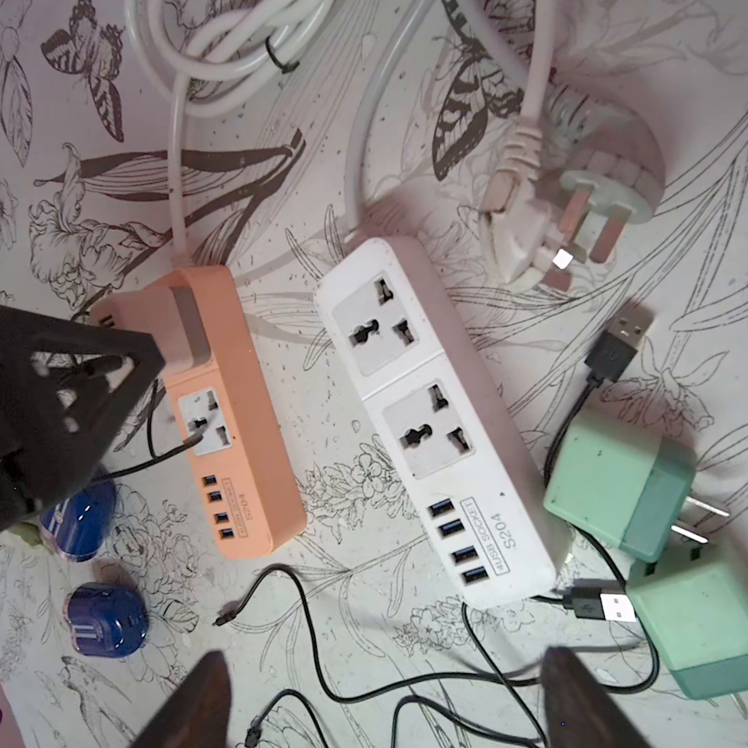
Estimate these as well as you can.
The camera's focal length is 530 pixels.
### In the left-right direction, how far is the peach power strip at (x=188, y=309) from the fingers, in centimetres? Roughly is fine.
Roughly 11 centimetres to the left for the peach power strip at (x=188, y=309).

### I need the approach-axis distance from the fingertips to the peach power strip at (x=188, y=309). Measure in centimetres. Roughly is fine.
20 centimetres along the approach axis.

